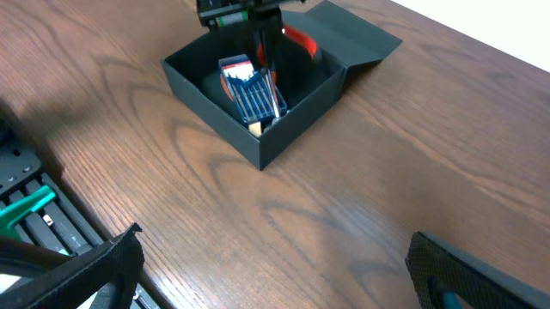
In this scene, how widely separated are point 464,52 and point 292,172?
17.91 inches

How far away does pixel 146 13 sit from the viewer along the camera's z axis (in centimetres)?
57.1

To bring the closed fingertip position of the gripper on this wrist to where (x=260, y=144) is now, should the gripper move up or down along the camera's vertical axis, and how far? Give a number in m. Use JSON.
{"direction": "up", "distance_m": 0.045}

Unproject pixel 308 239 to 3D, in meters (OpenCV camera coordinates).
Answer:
(0.046, 0.110, 0.352)

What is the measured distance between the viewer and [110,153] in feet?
1.320

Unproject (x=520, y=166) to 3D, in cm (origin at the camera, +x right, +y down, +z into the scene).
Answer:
(38.1, 2.0, 42.4)

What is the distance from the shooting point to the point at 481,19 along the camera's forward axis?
56.5 centimetres

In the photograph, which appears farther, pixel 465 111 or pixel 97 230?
pixel 465 111

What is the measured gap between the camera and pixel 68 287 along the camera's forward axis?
0.064m

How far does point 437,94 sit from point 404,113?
0.287 ft

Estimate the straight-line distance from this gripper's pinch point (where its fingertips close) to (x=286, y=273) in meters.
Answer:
0.260

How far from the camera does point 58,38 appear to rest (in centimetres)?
52.1

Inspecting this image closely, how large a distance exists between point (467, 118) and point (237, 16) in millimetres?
422

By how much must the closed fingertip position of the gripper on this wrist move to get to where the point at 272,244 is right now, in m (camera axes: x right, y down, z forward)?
(0.001, 0.079, 0.252)

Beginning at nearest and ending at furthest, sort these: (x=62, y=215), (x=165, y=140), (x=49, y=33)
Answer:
(x=62, y=215)
(x=165, y=140)
(x=49, y=33)

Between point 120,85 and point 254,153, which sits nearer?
point 254,153

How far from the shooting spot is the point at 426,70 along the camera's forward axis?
525mm

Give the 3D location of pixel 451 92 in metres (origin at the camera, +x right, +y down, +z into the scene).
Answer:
(0.323, -0.110, 0.499)

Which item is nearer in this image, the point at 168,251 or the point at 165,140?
the point at 168,251

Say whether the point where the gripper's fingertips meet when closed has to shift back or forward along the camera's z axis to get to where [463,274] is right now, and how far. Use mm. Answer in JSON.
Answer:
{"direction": "back", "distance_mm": 26}

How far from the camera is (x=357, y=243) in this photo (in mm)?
353

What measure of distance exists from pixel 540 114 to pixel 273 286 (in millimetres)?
541

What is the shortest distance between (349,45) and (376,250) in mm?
366

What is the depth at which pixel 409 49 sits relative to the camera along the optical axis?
1.822ft

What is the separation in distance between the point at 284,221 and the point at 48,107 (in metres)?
0.412

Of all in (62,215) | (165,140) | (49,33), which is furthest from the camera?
(49,33)

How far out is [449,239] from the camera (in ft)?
1.183
